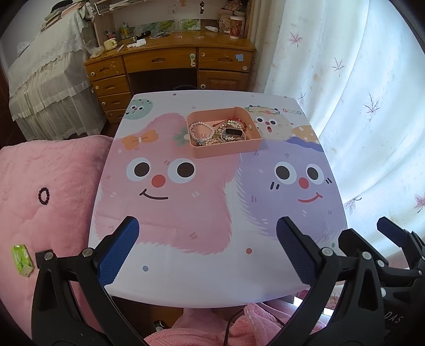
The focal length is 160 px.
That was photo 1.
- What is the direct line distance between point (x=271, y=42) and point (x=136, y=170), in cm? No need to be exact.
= 78
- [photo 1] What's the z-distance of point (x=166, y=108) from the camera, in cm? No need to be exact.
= 51
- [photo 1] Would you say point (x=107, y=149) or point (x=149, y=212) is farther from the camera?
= point (x=107, y=149)
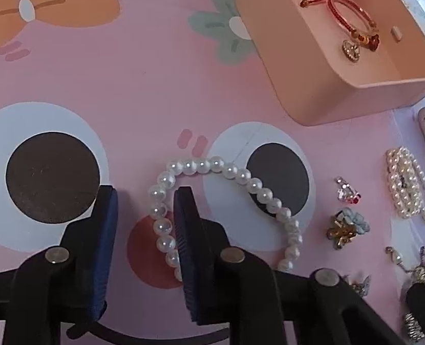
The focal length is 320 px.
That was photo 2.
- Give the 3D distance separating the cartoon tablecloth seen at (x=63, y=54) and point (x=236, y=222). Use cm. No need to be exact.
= 12
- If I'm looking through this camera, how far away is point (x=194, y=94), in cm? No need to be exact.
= 16
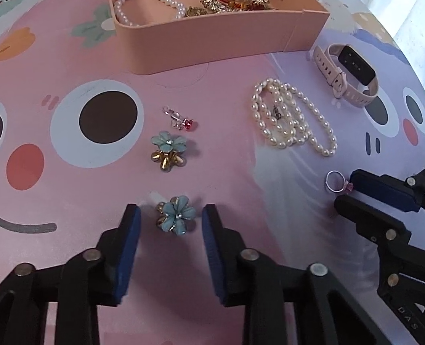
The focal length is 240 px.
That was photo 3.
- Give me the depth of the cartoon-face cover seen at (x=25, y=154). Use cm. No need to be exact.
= 12
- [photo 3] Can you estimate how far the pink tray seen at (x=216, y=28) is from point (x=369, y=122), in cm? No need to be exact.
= 16
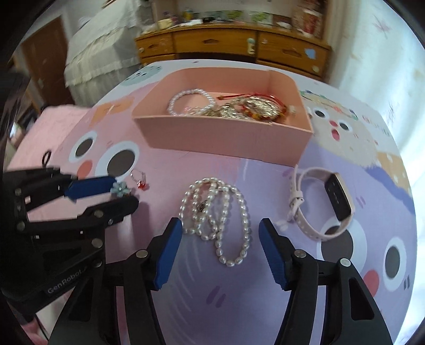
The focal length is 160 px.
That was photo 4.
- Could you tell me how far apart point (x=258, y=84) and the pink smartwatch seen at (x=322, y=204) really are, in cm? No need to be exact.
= 18
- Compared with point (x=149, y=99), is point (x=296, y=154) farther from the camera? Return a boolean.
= false
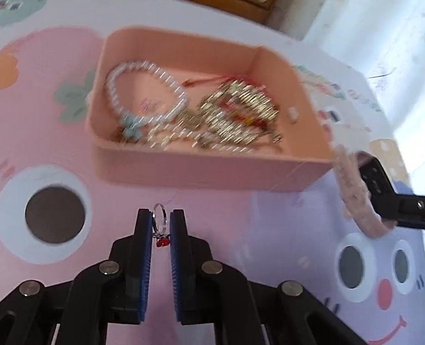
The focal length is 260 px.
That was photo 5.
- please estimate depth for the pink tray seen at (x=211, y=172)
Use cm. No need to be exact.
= 17
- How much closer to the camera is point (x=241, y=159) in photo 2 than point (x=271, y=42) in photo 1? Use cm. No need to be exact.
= 40
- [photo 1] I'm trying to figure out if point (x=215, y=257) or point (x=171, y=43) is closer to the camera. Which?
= point (x=215, y=257)
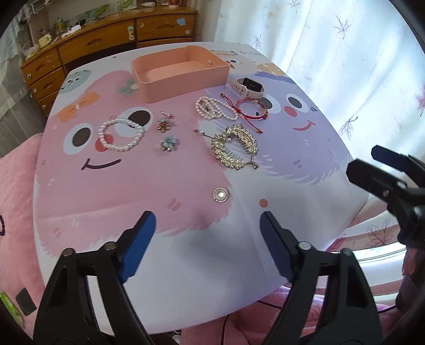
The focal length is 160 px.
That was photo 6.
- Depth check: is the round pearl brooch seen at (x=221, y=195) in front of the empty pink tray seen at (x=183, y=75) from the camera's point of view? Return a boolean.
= true
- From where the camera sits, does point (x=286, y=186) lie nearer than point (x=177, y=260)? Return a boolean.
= false
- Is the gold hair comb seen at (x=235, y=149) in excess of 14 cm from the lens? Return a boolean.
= true
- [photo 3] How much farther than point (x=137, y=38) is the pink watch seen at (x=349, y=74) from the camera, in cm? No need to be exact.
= 8
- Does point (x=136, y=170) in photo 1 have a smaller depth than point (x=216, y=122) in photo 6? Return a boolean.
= false
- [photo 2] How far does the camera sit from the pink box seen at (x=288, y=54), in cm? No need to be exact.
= 17
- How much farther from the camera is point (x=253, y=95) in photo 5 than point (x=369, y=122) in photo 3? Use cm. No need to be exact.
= 6
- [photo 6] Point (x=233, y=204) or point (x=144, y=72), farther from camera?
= point (x=144, y=72)
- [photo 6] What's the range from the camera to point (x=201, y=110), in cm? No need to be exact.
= 27
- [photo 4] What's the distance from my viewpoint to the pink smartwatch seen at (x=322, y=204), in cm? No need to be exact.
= 13
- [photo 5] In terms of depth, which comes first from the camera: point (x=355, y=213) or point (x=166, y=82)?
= point (x=355, y=213)
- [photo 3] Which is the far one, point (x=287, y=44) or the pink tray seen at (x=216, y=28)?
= point (x=287, y=44)
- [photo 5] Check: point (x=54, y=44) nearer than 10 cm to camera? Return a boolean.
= false
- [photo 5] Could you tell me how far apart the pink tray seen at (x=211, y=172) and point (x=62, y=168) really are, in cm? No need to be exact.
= 10
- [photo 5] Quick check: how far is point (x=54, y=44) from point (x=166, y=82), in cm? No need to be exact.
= 13
